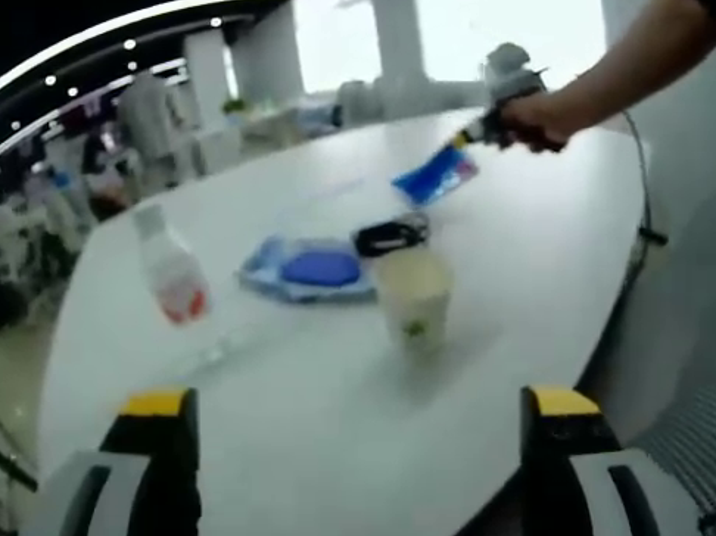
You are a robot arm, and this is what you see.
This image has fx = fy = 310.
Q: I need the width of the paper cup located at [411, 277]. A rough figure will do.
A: roughly 57 mm
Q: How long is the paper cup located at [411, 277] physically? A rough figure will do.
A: roughly 97 mm
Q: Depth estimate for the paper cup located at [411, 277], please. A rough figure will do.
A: roughly 286 mm
